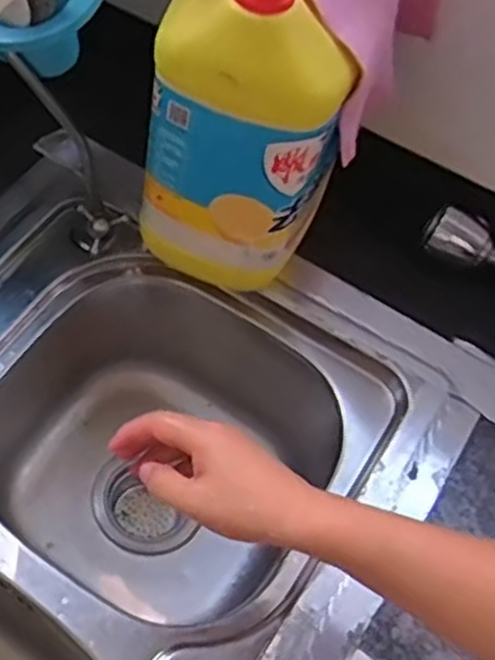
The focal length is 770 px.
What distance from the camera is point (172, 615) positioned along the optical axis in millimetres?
680

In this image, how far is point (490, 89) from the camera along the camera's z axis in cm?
65.1

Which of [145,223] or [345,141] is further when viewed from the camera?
[145,223]

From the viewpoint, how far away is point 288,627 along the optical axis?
52.4cm

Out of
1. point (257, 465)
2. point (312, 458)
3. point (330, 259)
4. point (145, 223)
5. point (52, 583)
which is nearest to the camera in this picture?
point (257, 465)

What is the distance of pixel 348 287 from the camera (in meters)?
0.701

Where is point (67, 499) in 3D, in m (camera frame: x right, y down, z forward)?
(-0.173, 0.163, 0.715)

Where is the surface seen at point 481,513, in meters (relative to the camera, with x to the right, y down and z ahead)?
(0.173, 0.139, 0.602)

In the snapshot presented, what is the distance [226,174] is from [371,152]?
0.211 meters

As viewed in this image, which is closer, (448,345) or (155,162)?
(155,162)

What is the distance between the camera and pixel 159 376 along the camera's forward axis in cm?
78.2

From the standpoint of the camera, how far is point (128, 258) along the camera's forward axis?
677mm

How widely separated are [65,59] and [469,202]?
1.219ft

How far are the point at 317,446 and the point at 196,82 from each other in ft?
1.306

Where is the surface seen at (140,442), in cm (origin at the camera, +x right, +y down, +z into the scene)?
(-7.0, 7.3, 49.1)

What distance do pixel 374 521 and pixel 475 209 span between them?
0.366 meters

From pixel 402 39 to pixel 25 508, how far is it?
1.692ft

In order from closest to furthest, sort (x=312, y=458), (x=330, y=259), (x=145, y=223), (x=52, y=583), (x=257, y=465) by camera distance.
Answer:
(x=257, y=465) < (x=52, y=583) < (x=145, y=223) < (x=330, y=259) < (x=312, y=458)

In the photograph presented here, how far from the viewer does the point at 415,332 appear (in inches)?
26.88

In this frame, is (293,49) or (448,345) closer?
(293,49)

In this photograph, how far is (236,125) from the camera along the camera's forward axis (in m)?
0.516

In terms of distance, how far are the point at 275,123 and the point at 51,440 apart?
15.55 inches

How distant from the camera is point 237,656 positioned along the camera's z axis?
0.508m
